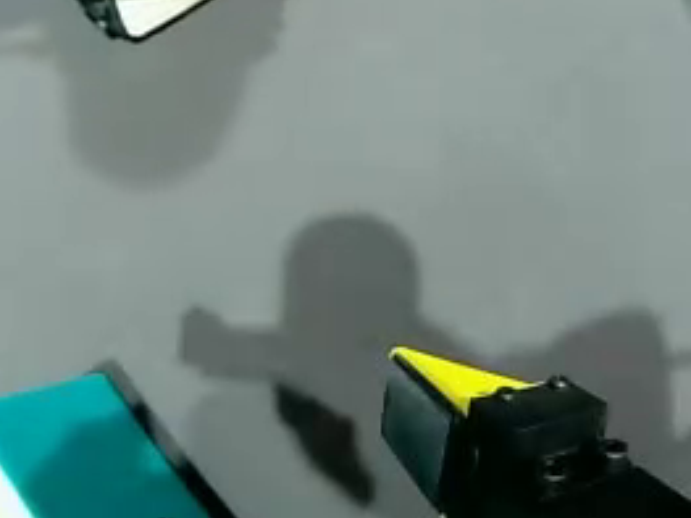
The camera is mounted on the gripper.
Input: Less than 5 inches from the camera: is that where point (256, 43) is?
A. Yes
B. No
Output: B
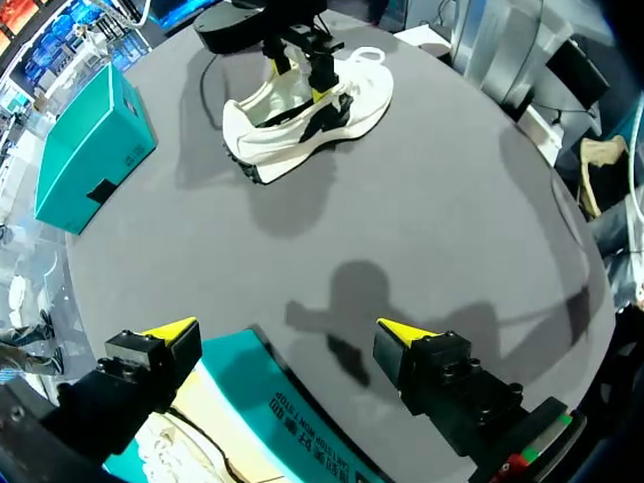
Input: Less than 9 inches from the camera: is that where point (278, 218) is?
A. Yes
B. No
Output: B
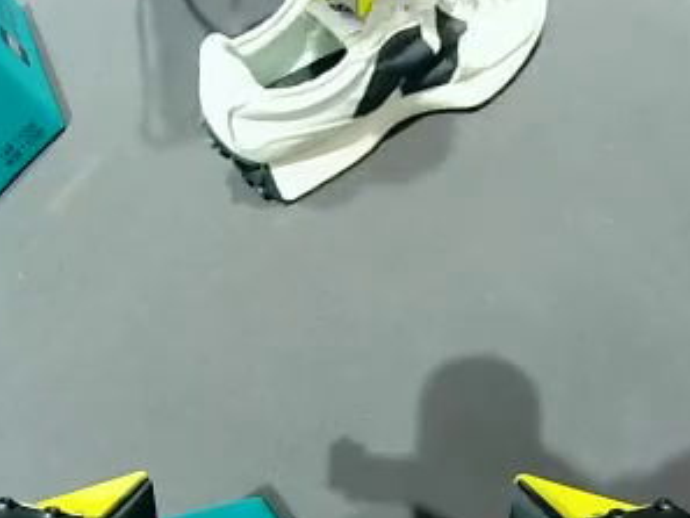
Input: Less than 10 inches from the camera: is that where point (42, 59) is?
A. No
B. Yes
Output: A
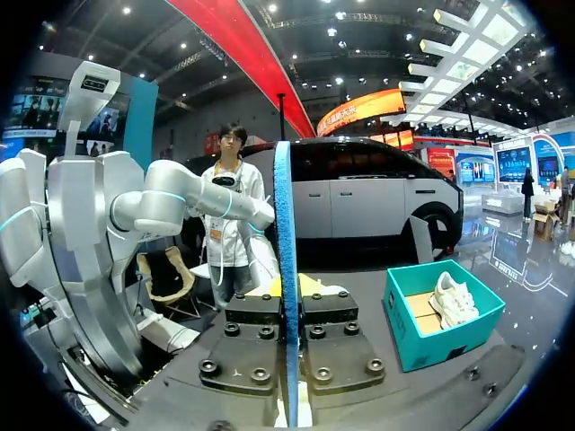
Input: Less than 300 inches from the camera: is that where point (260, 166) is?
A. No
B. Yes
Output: B
